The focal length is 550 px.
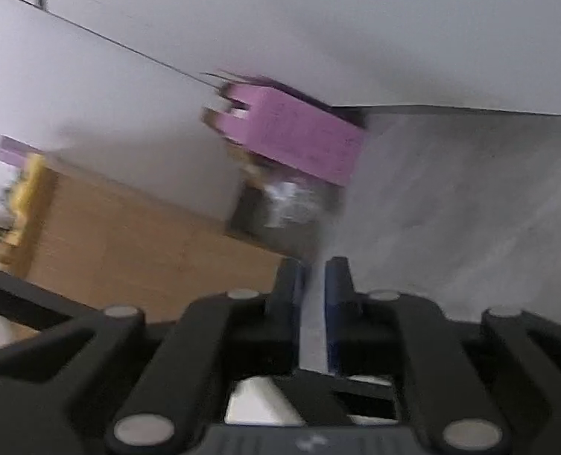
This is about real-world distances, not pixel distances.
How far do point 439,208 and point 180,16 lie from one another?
0.55 m

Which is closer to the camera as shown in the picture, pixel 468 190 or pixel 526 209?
pixel 526 209

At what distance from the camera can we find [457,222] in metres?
0.88

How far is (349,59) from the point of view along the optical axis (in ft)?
2.52

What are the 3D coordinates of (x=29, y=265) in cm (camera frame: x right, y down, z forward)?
(-46.9, 8.4, 96.9)

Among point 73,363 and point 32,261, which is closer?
point 73,363

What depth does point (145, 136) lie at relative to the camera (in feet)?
4.75

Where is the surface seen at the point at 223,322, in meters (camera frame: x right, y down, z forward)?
(-0.010, 0.016, 0.093)

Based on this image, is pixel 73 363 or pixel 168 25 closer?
pixel 73 363

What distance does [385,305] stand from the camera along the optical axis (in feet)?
0.33

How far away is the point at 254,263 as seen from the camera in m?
1.13

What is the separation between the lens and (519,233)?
2.461 ft

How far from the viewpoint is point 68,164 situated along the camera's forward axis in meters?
1.34

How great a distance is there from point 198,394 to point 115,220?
995 mm

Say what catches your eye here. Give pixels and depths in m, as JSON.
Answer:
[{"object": "pink box", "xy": [299, 137], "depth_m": 1.142}]

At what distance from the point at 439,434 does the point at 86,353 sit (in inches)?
2.00

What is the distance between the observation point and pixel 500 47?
513mm

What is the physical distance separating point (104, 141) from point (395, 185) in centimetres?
78.6
